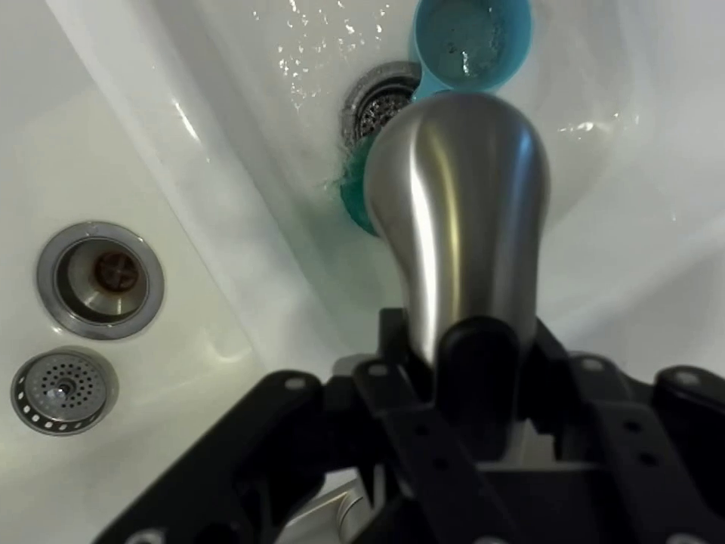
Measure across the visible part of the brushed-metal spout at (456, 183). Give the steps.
Actual size ≈ 6.2 cm
Edge pixels: (433, 97), (492, 316)
Apparent size = √((492 − 433)² + (316 − 97)²) = 227 px
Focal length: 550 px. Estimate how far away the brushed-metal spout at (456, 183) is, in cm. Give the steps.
Depth = focal length × actual size ÷ apparent size = 550 × 6.2 ÷ 227 = 15.0 cm
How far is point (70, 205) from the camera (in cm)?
49.9
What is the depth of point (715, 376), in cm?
12.0
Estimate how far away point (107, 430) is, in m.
0.533
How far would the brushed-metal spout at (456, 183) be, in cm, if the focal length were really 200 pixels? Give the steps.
Depth = focal length × actual size ÷ apparent size = 200 × 6.2 ÷ 227 = 5.5 cm
